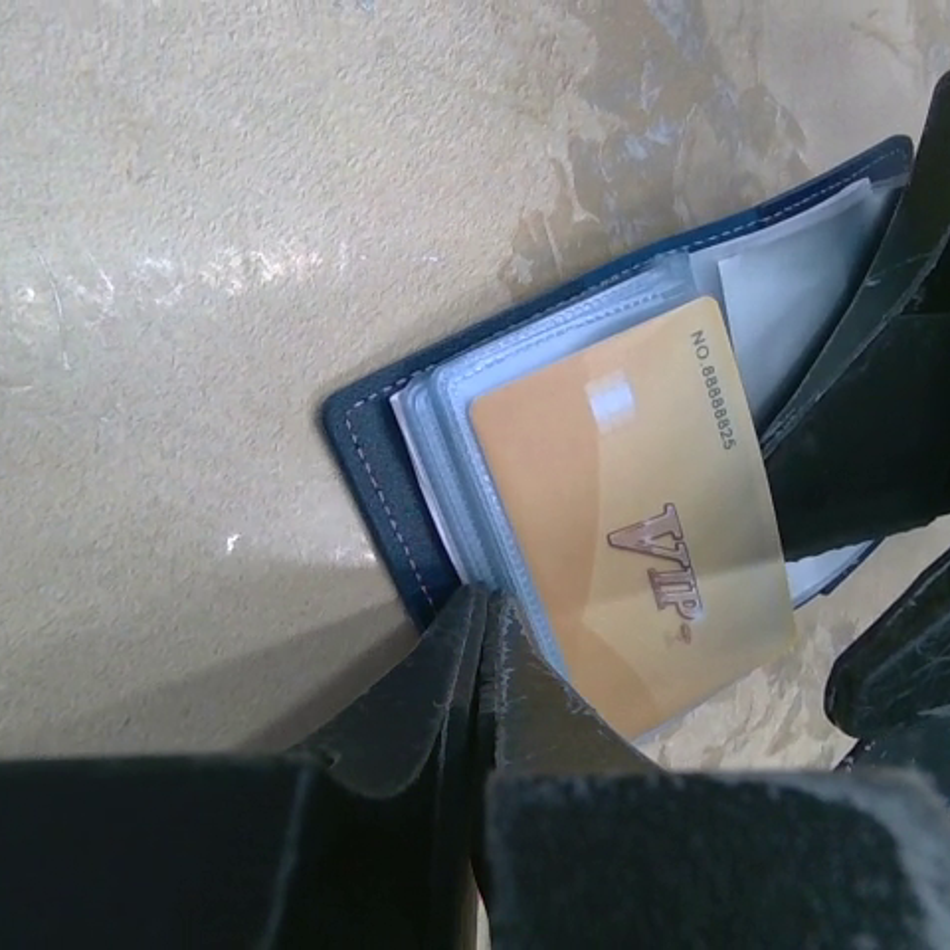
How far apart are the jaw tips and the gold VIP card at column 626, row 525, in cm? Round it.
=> about 3 centimeters
